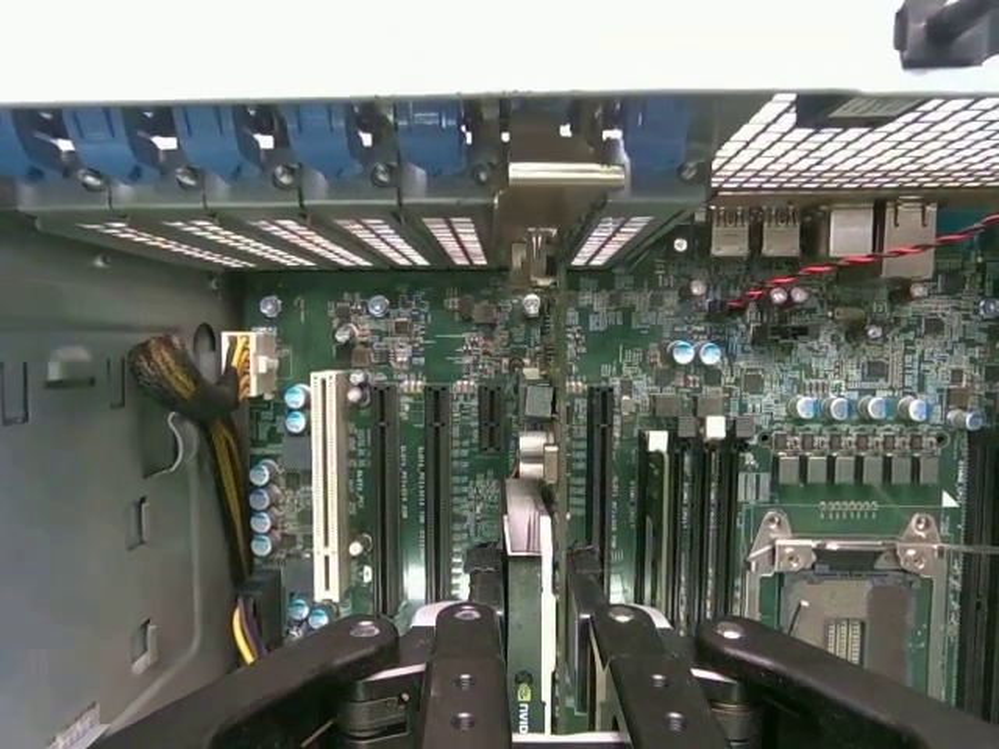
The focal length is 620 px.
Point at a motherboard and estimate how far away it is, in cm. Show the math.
Location: (754, 451)
Endpoints: (252, 450), (980, 465)
Apparent size = sqrt((980 - 252)^2 + (465 - 450)^2) = 728 px
Physical size ≈ 27.6 cm
Distance = focal length * physical size / apparent size = 620 * 27.6 / 728 = 23.5 cm
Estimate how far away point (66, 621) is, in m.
0.15
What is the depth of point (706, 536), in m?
0.23
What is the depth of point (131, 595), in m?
0.18
